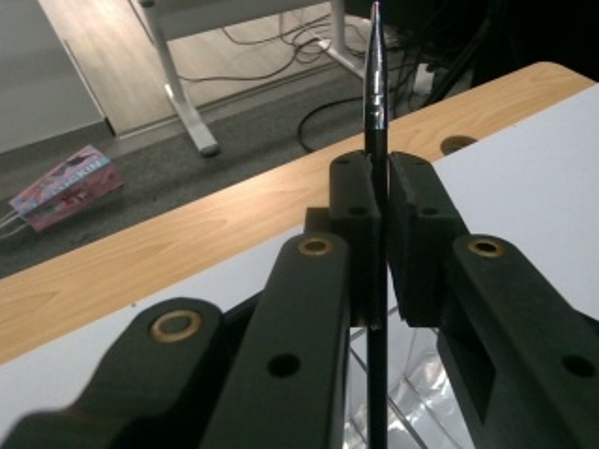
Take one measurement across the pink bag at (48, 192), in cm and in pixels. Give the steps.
Actual size ≈ 13.1 cm
Edge pixels: (40, 178), (63, 217)
Apparent size = sqrt((63 - 40)^2 + (217 - 178)^2) = 45 px
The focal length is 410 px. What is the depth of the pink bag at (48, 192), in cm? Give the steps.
Depth = focal length * actual size / apparent size = 410 * 13.1 / 45 = 119.4 cm
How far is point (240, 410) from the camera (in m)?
0.047
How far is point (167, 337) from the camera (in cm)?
6.1
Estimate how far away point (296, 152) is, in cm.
145.7
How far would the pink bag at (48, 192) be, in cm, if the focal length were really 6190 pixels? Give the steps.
Depth = focal length * actual size / apparent size = 6190 * 13.1 / 45 = 1802.0 cm
